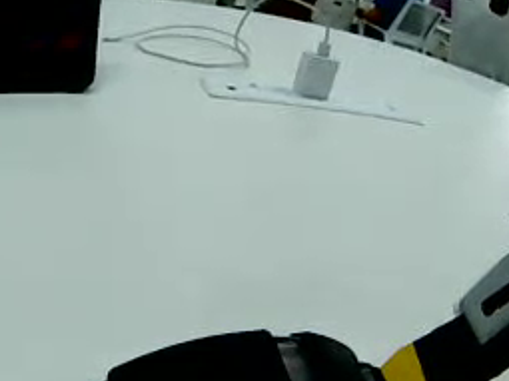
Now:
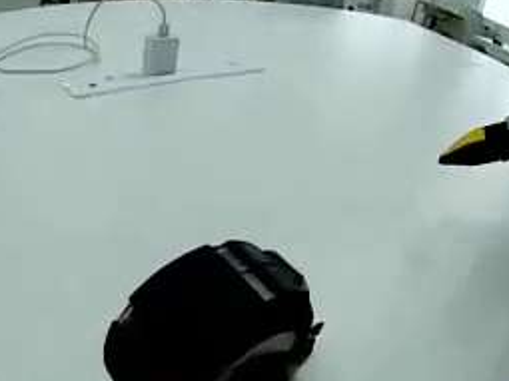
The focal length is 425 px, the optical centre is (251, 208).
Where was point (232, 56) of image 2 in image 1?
[391, 101]
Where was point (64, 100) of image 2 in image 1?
[198, 95]
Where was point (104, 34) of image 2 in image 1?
[259, 42]
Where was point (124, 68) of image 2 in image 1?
[272, 81]
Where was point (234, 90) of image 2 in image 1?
[385, 135]
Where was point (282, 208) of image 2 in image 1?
[404, 285]
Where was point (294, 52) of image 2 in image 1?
[456, 115]
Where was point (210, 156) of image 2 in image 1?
[338, 199]
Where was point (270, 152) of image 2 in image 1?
[408, 214]
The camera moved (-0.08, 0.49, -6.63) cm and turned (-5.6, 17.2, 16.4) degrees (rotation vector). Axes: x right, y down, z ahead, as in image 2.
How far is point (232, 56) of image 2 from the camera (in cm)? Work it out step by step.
Match in image 1: (391, 101)
Lens distortion: too large to triangulate
Depth: about 67.4 cm
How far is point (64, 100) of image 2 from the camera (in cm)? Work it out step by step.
Match in image 1: (198, 95)
Lens distortion: too large to triangulate
Depth: about 44.2 cm
